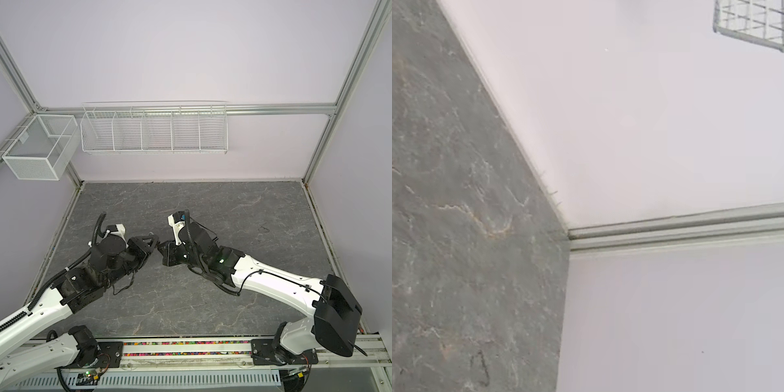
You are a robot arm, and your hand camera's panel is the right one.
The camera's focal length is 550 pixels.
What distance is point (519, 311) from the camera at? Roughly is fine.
69 centimetres
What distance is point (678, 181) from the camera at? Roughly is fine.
87 centimetres
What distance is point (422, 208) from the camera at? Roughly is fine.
50 centimetres
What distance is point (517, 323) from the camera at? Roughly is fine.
68 centimetres
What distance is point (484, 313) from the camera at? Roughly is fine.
60 centimetres
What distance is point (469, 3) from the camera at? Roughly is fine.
62 centimetres
